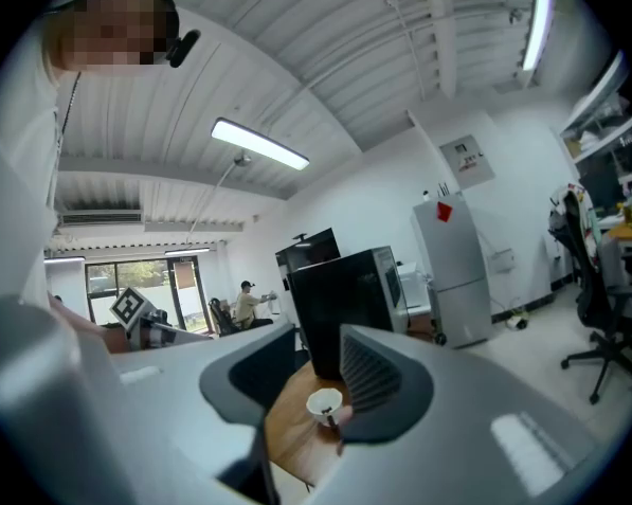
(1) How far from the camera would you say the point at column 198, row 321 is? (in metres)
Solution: It's roughly 4.001 metres from the lens.
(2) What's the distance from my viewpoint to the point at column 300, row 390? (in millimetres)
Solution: Maybe 534 millimetres.
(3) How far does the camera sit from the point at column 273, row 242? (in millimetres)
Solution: 3286 millimetres.
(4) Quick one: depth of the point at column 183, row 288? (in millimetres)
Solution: It's roughly 3892 millimetres from the lens.
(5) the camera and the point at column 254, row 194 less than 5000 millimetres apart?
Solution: Yes
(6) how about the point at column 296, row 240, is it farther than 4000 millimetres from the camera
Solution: No
